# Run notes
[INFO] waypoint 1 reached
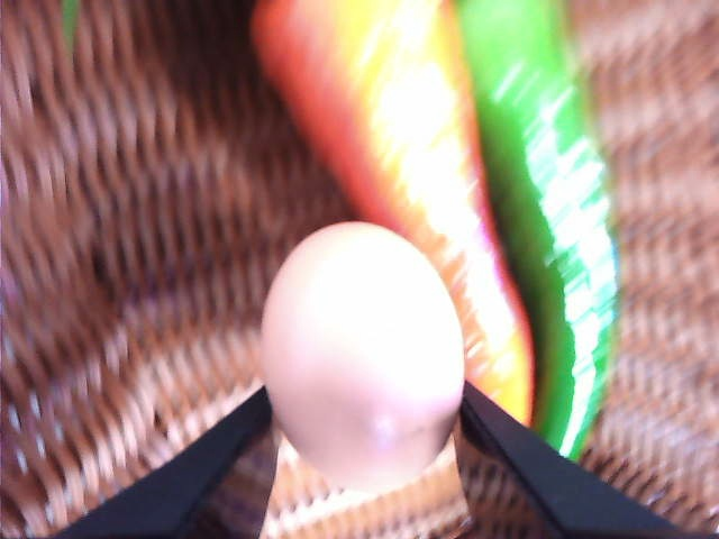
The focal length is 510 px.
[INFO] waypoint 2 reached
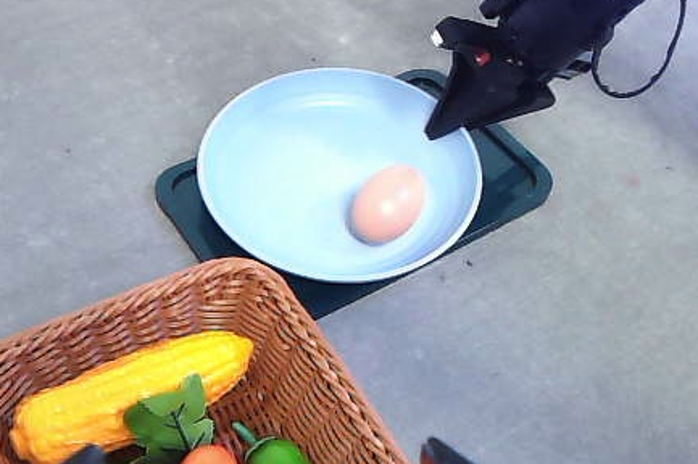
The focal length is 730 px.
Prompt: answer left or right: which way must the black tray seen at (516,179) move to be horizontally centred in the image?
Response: left

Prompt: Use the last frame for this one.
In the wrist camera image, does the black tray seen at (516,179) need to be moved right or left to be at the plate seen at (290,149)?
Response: left

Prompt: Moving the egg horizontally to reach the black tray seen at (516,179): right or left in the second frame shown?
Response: right

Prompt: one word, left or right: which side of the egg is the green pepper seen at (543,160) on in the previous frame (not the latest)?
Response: right

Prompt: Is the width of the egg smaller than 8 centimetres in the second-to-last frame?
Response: yes

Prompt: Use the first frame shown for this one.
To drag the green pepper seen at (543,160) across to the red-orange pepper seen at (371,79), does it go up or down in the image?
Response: up

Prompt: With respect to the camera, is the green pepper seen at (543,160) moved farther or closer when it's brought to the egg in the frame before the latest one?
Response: closer

